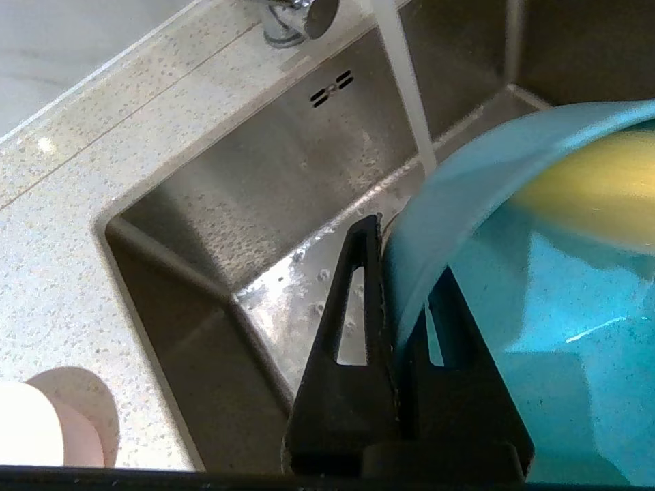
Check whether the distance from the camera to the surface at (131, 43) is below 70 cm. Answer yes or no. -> yes
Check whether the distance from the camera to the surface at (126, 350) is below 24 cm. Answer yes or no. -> no
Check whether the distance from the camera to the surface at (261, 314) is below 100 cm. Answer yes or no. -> yes
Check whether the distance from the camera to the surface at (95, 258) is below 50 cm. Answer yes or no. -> yes
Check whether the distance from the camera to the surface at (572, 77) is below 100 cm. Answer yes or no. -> yes
